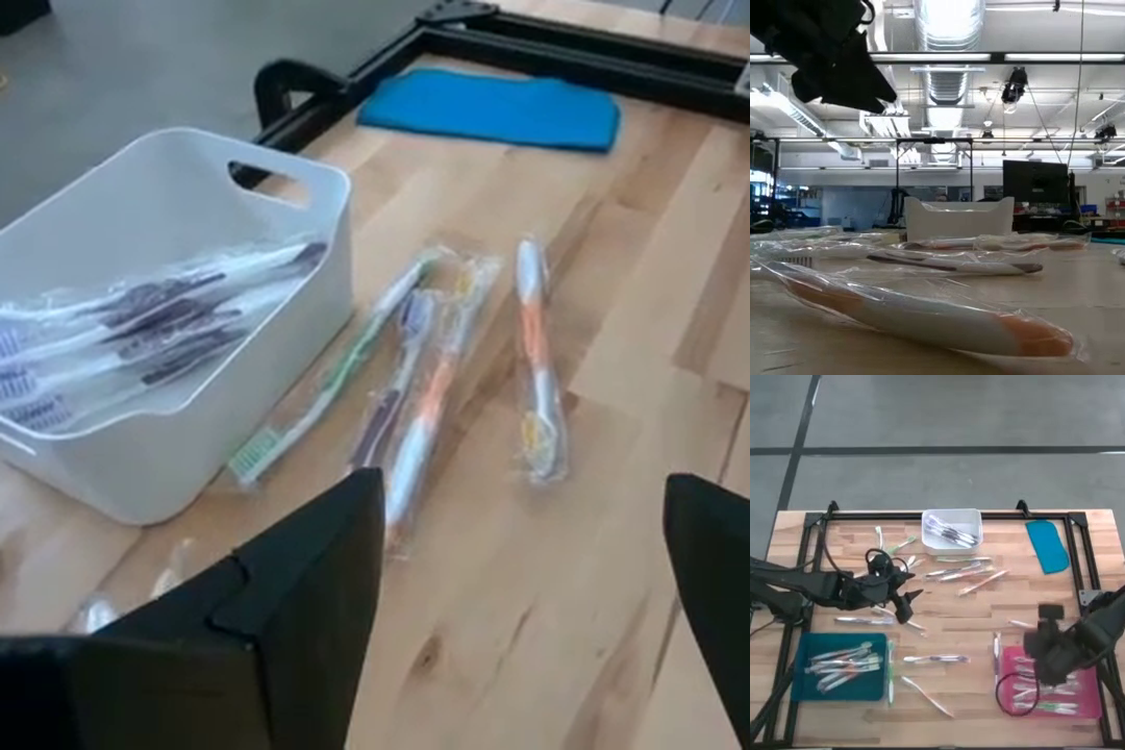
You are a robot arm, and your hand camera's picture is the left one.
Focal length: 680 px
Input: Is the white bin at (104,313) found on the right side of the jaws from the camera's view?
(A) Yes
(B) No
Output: (B)
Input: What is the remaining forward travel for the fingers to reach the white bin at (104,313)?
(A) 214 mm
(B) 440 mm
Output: (A)
